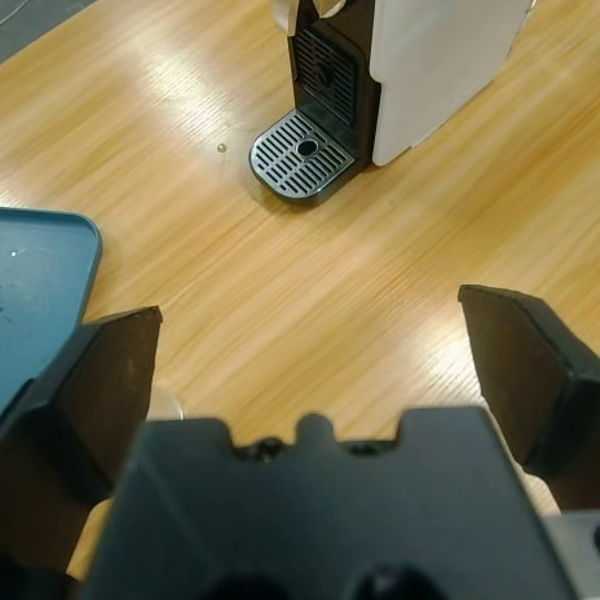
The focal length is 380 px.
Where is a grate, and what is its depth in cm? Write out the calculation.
Location: (295, 158)
Edge pixels: (270, 185), (323, 132)
Apparent span = sqrt((323 - 270)^2 + (185 - 132)^2) = 75 px
Real span: about 7.3 cm
Distance from the camera = focal length * real span / apparent span = 380 * 7.3 / 75 = 37.0 cm
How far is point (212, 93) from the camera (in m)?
0.41
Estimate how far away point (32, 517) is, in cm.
7.0
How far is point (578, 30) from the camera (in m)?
0.41
